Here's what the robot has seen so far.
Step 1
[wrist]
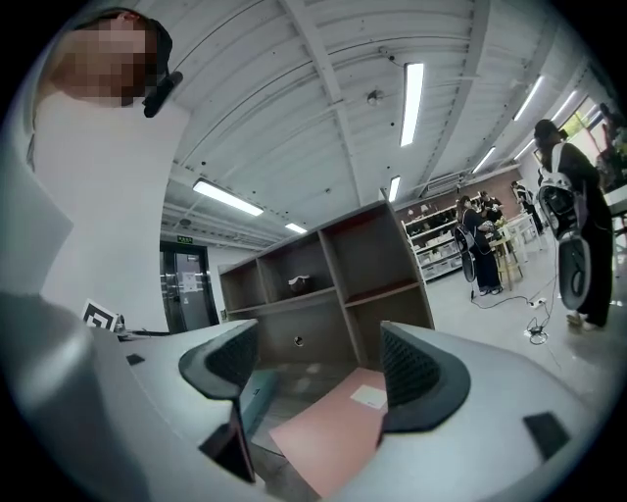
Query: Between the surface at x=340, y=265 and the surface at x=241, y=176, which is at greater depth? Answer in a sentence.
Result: Between the surface at x=241, y=176 and the surface at x=340, y=265, the one that lies farther from the camera is the surface at x=241, y=176.
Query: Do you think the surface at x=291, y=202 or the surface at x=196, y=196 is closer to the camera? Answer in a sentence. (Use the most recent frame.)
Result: Comparing how far the surface at x=291, y=202 and the surface at x=196, y=196 are from the camera, the nearer is the surface at x=196, y=196.
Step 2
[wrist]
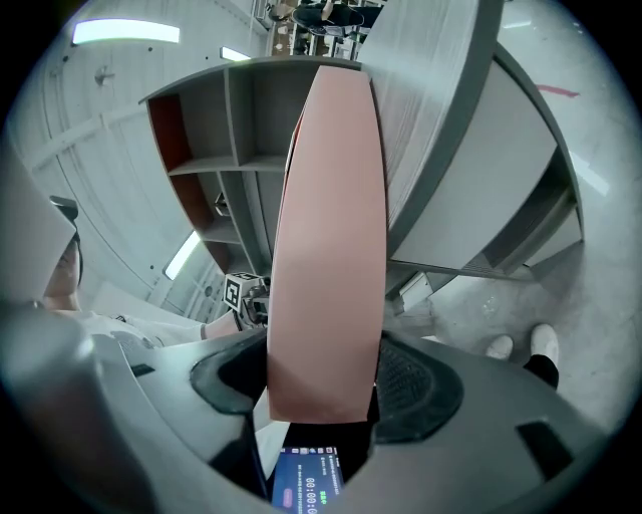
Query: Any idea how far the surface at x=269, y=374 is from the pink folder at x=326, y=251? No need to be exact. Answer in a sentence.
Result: The segment joining the surface at x=269, y=374 and the pink folder at x=326, y=251 has a length of 7 cm.
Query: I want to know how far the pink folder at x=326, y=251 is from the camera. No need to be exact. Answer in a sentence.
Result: Measured from the camera, the pink folder at x=326, y=251 is 7 cm away.
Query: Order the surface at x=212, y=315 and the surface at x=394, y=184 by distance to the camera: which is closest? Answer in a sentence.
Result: Comparing how far the surface at x=212, y=315 and the surface at x=394, y=184 are from the camera, the nearer is the surface at x=394, y=184.
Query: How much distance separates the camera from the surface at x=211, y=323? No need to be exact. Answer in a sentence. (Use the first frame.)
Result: The surface at x=211, y=323 sits 325 cm from the camera.
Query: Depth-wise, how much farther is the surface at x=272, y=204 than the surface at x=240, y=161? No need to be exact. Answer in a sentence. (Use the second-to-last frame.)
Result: The depth offset of the surface at x=272, y=204 relative to the surface at x=240, y=161 is 138 cm.
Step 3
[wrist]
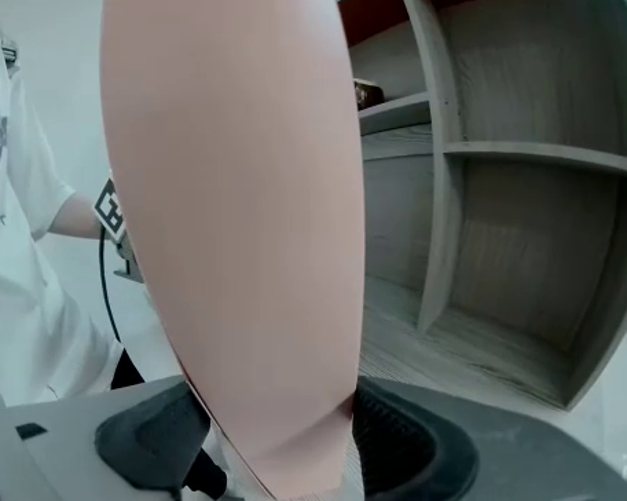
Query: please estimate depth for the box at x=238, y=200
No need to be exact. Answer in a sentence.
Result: The camera sees the box at x=238, y=200 at a depth of 5 cm.
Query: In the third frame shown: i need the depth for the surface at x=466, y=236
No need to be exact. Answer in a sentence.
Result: The estimated depth of the surface at x=466, y=236 from the camera is 34 cm.
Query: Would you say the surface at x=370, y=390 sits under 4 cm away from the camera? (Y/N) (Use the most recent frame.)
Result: N
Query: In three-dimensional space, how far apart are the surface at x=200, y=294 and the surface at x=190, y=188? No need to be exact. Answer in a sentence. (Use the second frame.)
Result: The distance separating the surface at x=200, y=294 and the surface at x=190, y=188 is roughly 317 cm.
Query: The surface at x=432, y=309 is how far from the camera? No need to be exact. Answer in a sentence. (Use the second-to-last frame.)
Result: The surface at x=432, y=309 lies at roughly 79 cm from the camera.
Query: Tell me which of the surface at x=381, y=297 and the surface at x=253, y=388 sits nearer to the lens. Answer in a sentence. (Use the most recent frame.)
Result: Checking the surface at x=381, y=297 against the surface at x=253, y=388, the one with less depth is the surface at x=253, y=388.
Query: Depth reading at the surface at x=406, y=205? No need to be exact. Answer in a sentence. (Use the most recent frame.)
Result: In camera coordinates, the surface at x=406, y=205 has a depth of 43 cm.
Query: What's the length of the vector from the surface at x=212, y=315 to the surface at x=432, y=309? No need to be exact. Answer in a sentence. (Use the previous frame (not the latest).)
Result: The real-world distance between the surface at x=212, y=315 and the surface at x=432, y=309 is approximately 410 cm.
